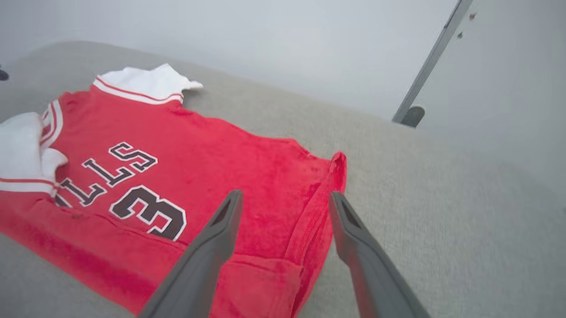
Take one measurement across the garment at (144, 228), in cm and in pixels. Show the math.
Real size ≈ 22.1 cm
Endpoints: (109, 298), (202, 116)
Size in the image = √((202 - 109)² + (298 - 116)²) = 204 px
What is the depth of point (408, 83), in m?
0.522
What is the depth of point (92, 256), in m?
0.183
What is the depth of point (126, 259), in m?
0.184
